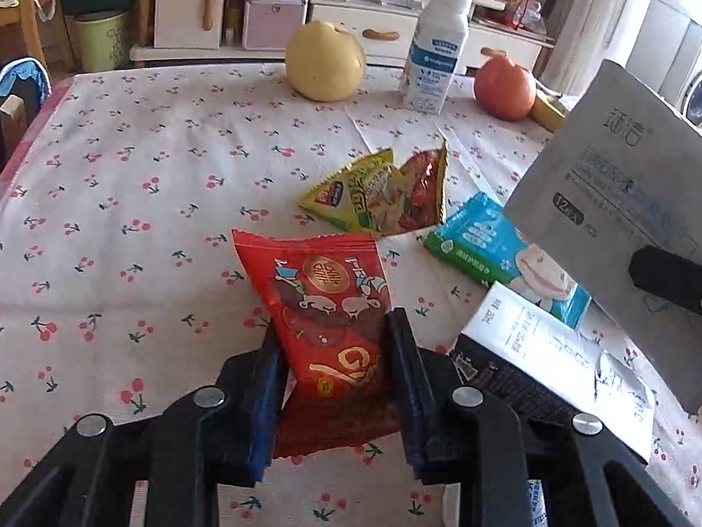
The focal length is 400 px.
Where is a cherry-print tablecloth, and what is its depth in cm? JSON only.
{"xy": [137, 199], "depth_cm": 24.6}
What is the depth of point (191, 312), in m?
0.195
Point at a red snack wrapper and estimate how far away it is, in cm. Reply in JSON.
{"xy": [326, 303], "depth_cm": 11.2}
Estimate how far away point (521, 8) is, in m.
1.415
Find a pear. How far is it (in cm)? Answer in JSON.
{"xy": [324, 60], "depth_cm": 34.9}
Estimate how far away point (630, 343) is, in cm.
22.4
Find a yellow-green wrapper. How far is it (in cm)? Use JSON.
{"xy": [358, 199], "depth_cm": 25.3}
